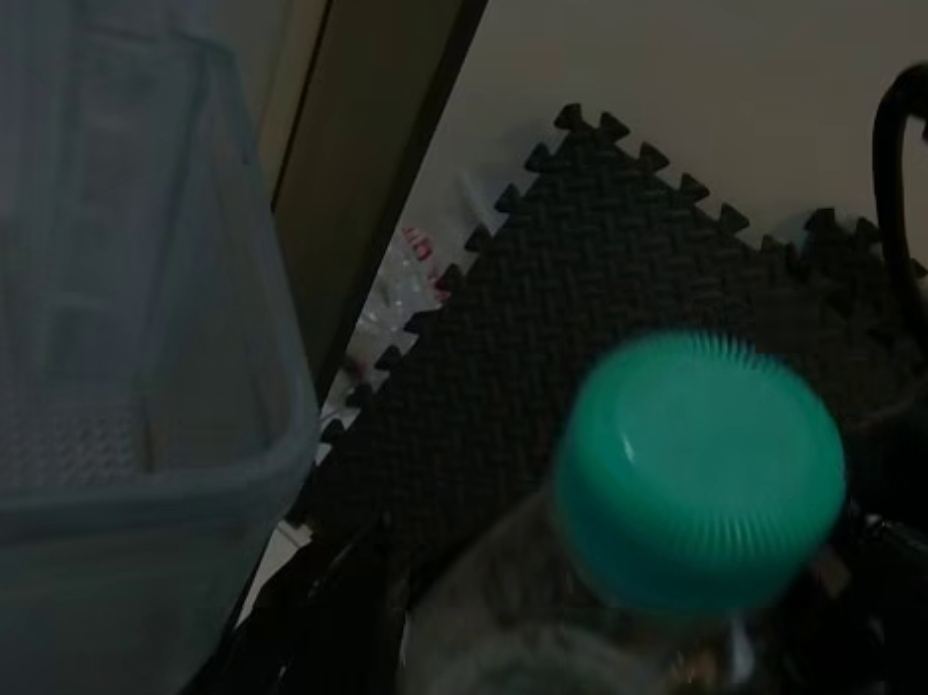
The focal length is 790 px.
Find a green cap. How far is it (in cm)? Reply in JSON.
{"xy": [702, 471], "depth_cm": 8.4}
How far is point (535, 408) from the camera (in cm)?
82.9
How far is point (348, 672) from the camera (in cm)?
8.8
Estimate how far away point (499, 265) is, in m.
0.836
